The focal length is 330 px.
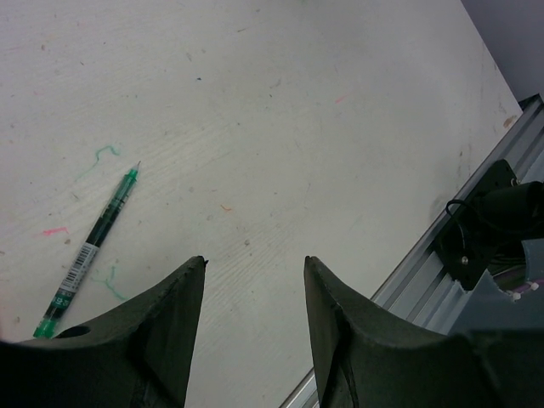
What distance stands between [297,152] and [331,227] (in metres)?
0.075

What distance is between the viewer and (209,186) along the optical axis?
259 millimetres

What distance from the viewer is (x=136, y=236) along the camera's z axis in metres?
0.228

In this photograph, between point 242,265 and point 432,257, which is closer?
point 242,265

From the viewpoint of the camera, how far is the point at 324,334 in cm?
9.3

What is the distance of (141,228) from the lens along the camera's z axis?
0.756 ft

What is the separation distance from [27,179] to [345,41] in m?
0.327

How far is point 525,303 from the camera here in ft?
1.368

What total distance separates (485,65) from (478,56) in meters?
0.019

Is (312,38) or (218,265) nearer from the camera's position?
(218,265)

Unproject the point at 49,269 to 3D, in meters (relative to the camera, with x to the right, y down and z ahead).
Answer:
(-0.140, 0.039, 0.201)

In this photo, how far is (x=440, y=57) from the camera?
1.465 feet

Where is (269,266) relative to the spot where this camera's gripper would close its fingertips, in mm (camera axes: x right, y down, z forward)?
(1, 24, 122)

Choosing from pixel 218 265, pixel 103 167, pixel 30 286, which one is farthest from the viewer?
pixel 218 265

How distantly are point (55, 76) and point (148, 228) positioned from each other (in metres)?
0.120

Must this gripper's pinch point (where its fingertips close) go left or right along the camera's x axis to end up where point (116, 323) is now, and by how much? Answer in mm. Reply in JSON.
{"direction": "left", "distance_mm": 30}

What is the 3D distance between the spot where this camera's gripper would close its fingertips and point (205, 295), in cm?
11.1

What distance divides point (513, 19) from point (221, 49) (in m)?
0.493

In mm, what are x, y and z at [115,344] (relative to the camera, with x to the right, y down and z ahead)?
(-31, 26, 62)

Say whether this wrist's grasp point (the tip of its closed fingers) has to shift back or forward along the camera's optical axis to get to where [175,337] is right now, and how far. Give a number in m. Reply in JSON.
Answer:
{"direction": "back", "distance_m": 0.051}

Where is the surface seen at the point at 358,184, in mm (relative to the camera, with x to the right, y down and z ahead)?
(81, -22, 332)

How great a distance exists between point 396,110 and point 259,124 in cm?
18.2

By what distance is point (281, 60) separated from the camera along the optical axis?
1.042ft

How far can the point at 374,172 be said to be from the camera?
0.346 metres

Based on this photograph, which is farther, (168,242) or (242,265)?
(242,265)

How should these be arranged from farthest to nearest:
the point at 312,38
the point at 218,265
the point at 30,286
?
the point at 312,38, the point at 218,265, the point at 30,286

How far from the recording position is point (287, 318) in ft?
0.881
